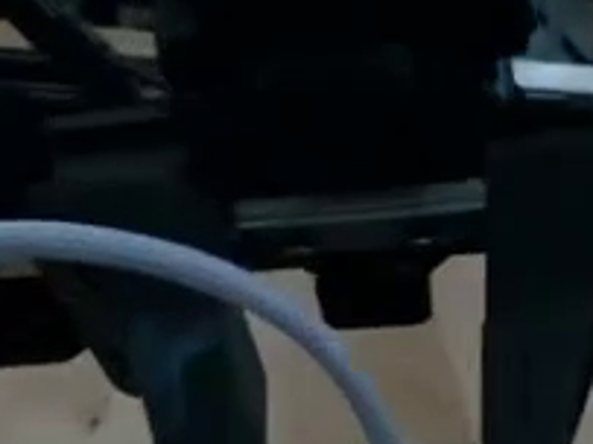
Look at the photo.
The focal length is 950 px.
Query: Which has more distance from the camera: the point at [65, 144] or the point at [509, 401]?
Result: Depth comparison of the point at [509, 401] and the point at [65, 144]: the farther is the point at [65, 144].
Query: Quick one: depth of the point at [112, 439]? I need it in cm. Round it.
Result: The distance between the lens and the point at [112, 439] is 32 centimetres.
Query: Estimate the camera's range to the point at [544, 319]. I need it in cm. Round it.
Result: Along the camera's viewing axis, the point at [544, 319] is 14 centimetres out.
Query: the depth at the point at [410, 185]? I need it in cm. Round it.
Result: The estimated depth of the point at [410, 185] from the camera is 17 centimetres.
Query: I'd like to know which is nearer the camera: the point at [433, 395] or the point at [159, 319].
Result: The nearer to the camera, of the point at [433, 395] and the point at [159, 319], is the point at [159, 319].
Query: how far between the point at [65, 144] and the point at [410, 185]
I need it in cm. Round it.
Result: The estimated distance from the point at [410, 185] to the point at [65, 144] is 6 centimetres.
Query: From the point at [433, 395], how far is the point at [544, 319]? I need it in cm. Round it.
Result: The distance of the point at [433, 395] from the point at [544, 319] is about 22 centimetres.
